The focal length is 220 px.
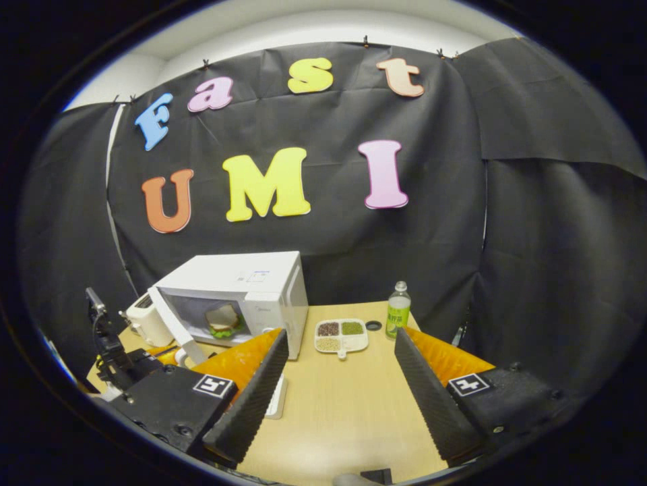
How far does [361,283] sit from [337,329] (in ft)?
0.996

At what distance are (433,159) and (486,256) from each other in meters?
0.536

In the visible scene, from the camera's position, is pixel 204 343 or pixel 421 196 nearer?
pixel 204 343

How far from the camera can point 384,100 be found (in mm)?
689

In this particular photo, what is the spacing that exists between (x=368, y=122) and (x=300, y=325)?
873mm

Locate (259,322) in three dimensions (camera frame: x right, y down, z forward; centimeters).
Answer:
(-14.6, 20.2, 44.6)

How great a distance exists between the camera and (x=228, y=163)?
2.604ft

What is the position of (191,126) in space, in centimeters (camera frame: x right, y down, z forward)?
(-60.7, -60.1, 70.7)

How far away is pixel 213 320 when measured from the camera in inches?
22.99

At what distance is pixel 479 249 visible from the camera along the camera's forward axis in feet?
2.616

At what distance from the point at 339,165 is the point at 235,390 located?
2.752ft

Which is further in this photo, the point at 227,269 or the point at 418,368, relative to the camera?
the point at 227,269

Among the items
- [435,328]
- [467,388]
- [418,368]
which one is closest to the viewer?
[467,388]

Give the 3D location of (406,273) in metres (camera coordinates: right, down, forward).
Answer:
(0.352, 0.145, 0.867)

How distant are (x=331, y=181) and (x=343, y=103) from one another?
1.310 ft

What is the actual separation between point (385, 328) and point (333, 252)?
394mm

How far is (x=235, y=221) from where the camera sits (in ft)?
2.801

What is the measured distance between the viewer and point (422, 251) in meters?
0.834

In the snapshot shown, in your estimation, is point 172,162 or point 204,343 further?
point 172,162

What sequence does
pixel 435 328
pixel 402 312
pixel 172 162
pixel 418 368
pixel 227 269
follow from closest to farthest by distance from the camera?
pixel 418 368, pixel 402 312, pixel 227 269, pixel 172 162, pixel 435 328

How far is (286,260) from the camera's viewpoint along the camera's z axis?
0.655 m

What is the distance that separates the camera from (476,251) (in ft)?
2.631

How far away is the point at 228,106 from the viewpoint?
71.0 centimetres
